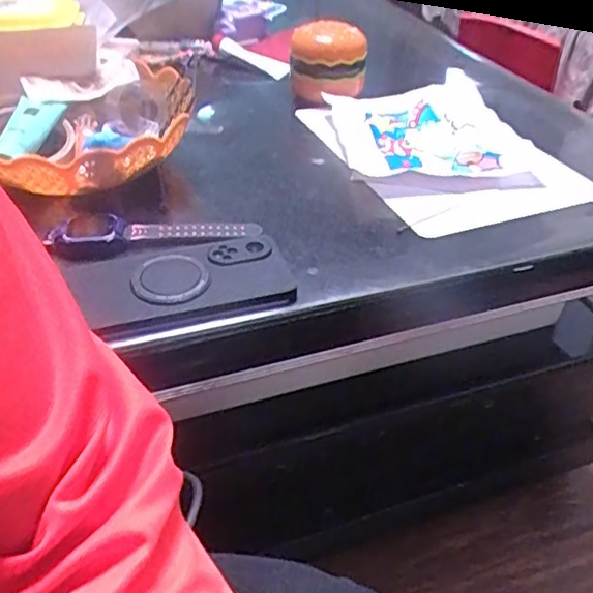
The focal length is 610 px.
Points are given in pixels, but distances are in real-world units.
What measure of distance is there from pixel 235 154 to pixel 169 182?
94 millimetres

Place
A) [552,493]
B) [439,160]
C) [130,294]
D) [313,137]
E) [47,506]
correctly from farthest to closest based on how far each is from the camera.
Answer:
[552,493] → [313,137] → [439,160] → [130,294] → [47,506]

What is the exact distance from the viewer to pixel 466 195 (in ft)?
1.893

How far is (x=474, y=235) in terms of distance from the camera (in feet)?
1.705

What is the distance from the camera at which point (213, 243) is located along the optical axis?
47.9 centimetres

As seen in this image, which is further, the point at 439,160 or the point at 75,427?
the point at 439,160

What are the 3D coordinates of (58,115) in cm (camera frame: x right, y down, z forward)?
(-21.9, -16.6, 55.8)

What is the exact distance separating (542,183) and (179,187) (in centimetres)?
35.6

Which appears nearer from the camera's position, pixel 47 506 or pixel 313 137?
pixel 47 506

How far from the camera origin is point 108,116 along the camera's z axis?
1.920 feet

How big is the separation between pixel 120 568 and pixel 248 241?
1.001 feet

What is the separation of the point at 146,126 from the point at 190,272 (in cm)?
24.1

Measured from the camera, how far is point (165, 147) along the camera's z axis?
52.9 cm

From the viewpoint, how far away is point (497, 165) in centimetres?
59.0

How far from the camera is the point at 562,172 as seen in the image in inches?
25.18

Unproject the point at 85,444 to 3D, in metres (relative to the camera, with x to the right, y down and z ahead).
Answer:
(-0.081, 0.057, 0.232)

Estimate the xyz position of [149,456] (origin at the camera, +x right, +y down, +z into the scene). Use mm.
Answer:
(-62, 68, 258)

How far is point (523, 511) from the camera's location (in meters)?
0.811

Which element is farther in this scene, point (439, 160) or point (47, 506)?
point (439, 160)

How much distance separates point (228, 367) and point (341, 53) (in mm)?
429

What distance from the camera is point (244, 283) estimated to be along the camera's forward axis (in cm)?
44.3

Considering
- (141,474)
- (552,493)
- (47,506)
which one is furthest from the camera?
(552,493)

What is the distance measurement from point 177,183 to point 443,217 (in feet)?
0.855
